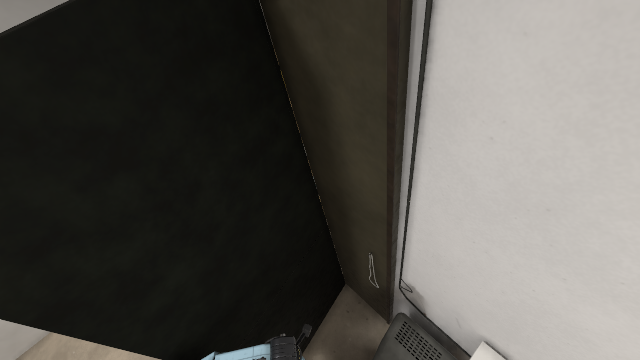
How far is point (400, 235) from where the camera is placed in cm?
99.4

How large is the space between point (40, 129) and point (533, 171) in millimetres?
756

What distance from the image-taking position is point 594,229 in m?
0.460

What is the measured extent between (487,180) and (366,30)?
1.146ft

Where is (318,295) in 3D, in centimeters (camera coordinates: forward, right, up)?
(171.6, -0.9, -66.6)

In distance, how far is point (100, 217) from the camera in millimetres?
557

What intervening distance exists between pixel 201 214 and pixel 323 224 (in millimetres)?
733

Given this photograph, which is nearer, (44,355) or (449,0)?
(449,0)

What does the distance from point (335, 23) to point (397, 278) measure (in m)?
1.089

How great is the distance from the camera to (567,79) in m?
0.359

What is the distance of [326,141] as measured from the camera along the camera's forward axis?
0.881 meters

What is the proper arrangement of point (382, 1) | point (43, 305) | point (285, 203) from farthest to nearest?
point (285, 203) → point (43, 305) → point (382, 1)

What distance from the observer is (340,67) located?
0.613 metres

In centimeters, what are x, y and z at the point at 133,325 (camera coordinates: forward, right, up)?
(71.1, -44.5, -34.7)

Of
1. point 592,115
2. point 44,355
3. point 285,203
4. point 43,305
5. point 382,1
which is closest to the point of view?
point 592,115

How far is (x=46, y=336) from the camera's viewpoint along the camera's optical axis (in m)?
2.255

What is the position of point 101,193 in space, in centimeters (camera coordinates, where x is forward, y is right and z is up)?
(54.3, -39.8, -2.5)

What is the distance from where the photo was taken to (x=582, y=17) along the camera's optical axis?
31.4 centimetres

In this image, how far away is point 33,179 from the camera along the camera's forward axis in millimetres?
455

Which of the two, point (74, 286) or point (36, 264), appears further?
point (74, 286)

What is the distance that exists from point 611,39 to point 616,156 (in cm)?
15.1

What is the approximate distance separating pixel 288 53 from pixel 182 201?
1.427ft

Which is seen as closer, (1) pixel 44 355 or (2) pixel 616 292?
(2) pixel 616 292
